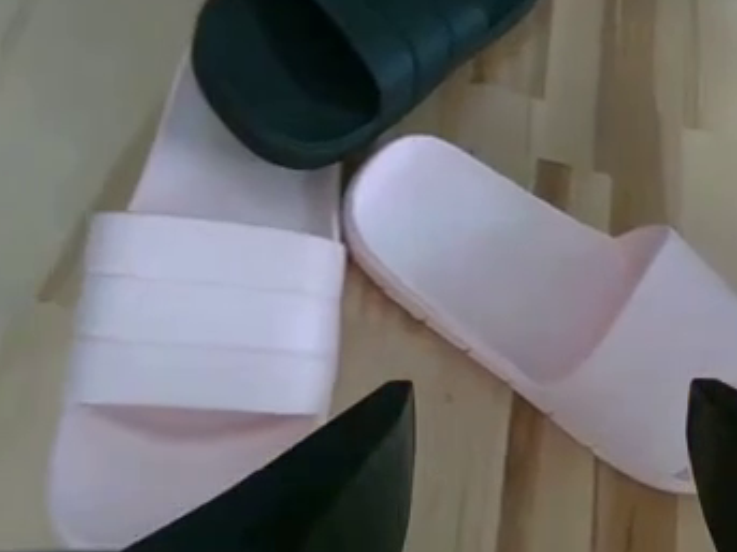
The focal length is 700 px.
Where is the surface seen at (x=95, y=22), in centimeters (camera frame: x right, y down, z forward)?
(-13.4, -12.7, 38.1)

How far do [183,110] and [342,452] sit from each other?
285 millimetres

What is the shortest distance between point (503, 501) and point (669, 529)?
0.08 metres

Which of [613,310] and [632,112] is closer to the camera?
[613,310]

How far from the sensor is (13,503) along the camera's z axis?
29.3 centimetres

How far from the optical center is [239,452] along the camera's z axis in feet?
0.97

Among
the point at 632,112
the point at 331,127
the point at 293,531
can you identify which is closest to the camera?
the point at 293,531

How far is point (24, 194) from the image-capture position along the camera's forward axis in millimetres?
342

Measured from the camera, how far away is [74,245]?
0.34 meters

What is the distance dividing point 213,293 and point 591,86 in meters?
0.25

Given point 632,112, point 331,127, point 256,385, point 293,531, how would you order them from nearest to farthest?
point 293,531 < point 256,385 < point 331,127 < point 632,112

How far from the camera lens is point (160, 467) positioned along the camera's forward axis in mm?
292

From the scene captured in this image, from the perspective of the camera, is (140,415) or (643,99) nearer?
(140,415)

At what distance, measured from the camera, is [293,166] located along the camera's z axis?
324 millimetres

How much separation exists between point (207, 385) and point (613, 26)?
0.33 m

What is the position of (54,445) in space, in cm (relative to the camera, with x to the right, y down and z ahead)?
(-11.5, 6.4, 28.5)

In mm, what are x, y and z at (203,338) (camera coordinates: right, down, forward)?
(-60, 24, 278)

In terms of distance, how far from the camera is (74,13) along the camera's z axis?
0.38 m

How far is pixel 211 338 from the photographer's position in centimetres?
27.8

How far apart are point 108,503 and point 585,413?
0.19 meters

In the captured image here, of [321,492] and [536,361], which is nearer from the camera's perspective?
[321,492]

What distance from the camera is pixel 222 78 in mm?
311

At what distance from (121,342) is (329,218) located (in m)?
0.10
